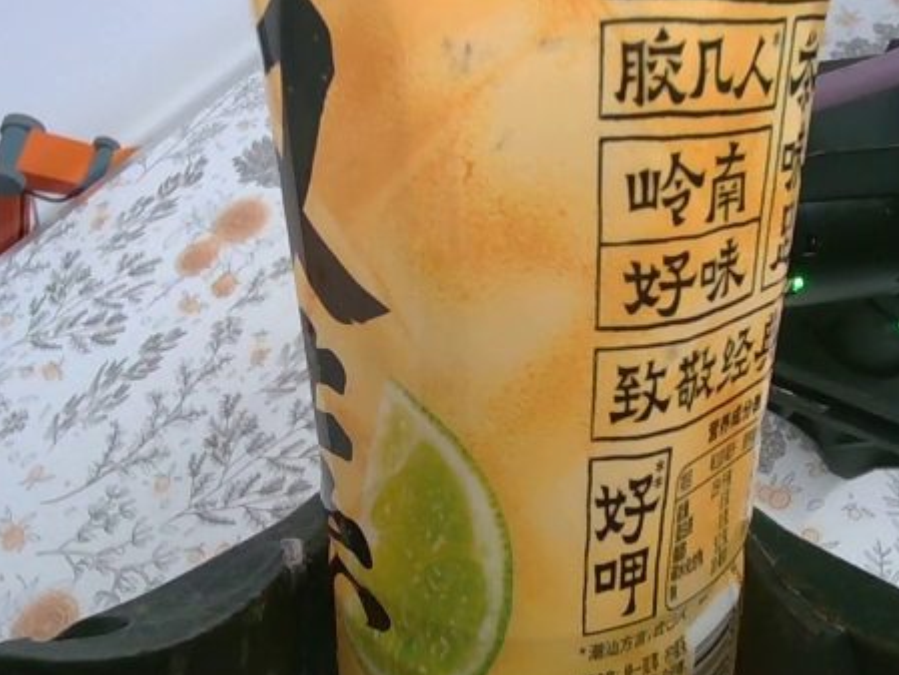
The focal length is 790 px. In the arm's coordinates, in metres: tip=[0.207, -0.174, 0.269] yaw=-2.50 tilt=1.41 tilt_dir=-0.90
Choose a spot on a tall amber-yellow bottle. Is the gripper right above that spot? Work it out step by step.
Tall amber-yellow bottle: pixel (543, 101)
Going straight down, the gripper lands at: (535, 481)
Gap right in the picture: about 0.017 m
Gap up in the picture: about -0.011 m, after correcting for the viewing angle (in raw pixels, the point is above the landing spot)
Picture right, in the arm's axes = (cos(yaw), sin(yaw)) = (cos(-2.50), sin(-2.50)) = (-0.801, -0.598)
Picture up, in the arm's axes = (-sin(yaw), cos(yaw)) = (0.598, -0.801)
Move = gap right * picture right + gap up * picture up = 0.017 * (-0.801, -0.598) + (-0.011) * (0.598, -0.801) = (-0.020, -0.001) m
Target = tip + move = (0.207, -0.174) + (-0.020, -0.001) = (0.187, -0.175) m
Length of the move = sqrt((-0.020)^2 + (-0.001)^2) = 0.02002 m
Lined up (within 0.02 m)? 0.02002 >= 0.02, so no
